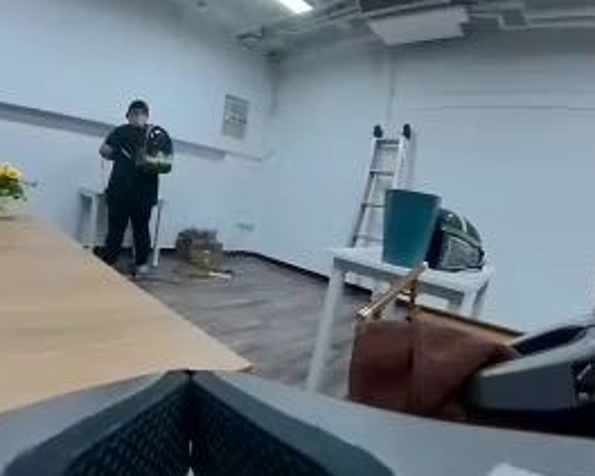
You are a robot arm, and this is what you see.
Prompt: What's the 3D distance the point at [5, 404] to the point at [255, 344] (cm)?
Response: approx. 203.8cm

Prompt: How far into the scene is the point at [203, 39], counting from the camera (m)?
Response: approx. 3.646m

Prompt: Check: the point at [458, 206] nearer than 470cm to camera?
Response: yes

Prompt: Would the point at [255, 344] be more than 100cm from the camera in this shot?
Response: yes

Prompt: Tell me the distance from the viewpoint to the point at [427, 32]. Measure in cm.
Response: approx. 321.8cm

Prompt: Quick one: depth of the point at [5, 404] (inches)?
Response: approx. 7.2in

